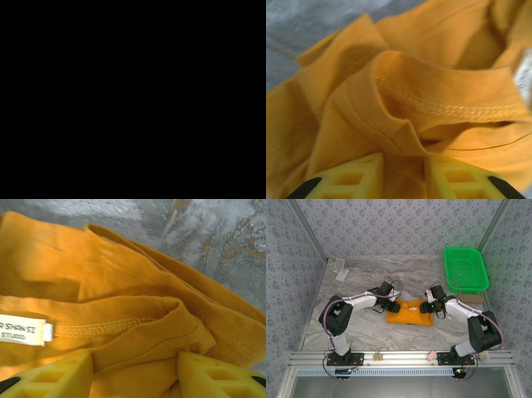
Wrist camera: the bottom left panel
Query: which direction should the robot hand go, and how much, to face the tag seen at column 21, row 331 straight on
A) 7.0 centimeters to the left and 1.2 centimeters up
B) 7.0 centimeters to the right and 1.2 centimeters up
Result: A) 7.0 centimeters to the left and 1.2 centimeters up
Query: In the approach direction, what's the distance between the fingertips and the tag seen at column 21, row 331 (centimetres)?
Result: 1.1 centimeters.
